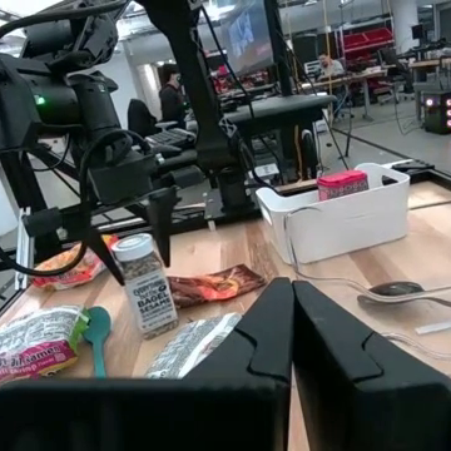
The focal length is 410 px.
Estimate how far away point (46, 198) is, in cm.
81.2
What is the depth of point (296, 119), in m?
1.247
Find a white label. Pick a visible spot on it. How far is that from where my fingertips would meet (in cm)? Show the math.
Where the fingertips would meet: pixel (294, 297), depth: about 10.9 cm
White label: pixel (144, 291), depth: about 42.7 cm
Ahead = object depth - fingertip depth = 42.7 - 10.9 = 31.8 cm
Right of the fingertips: about -12.6 cm
Down from the fingertips: about 4.8 cm
Distance = sqrt(ahead^2 + right^2 + down^2) = sqrt(31.8^2 + (-12.6)^2 + 4.8^2) = 34.5 cm
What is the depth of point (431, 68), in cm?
451.1
